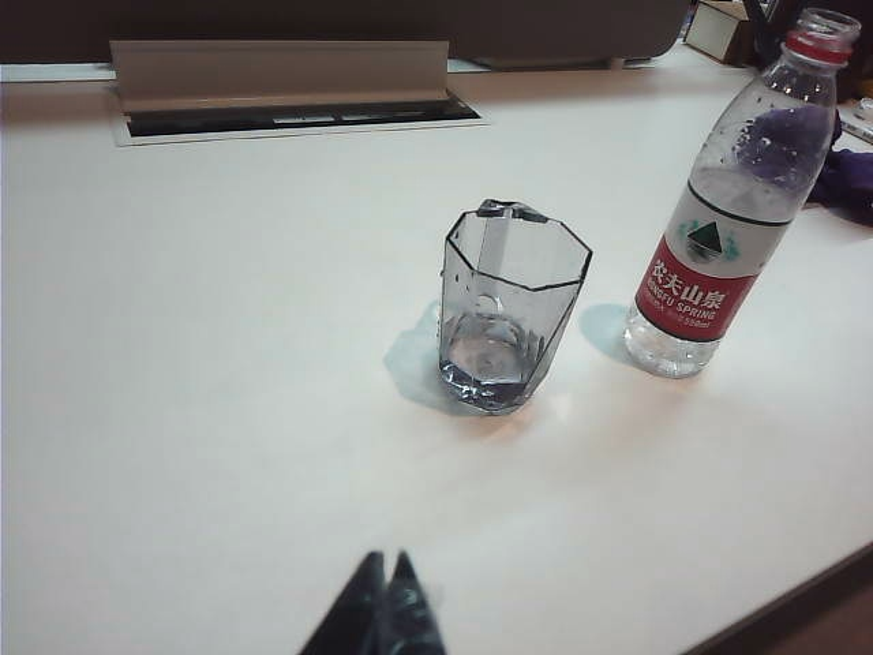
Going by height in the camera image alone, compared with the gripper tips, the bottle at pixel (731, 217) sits higher.
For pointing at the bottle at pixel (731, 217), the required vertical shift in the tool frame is down.
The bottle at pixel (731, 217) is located 324 mm from the end effector's fingertips.
